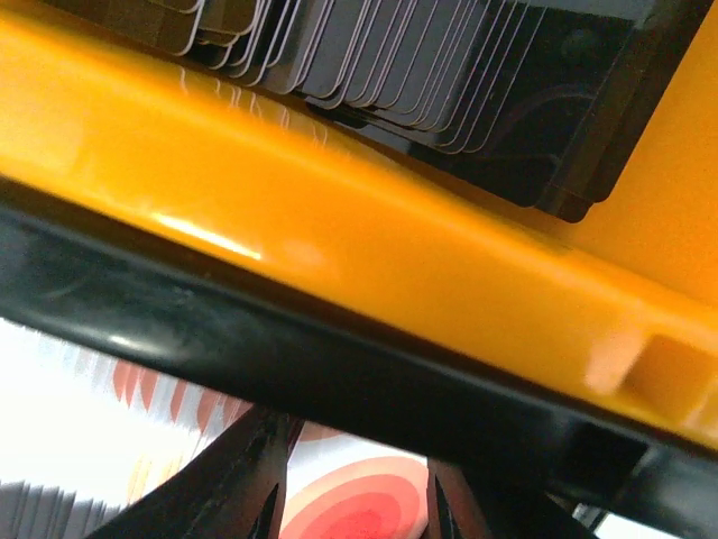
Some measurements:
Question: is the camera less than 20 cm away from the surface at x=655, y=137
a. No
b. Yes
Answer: b

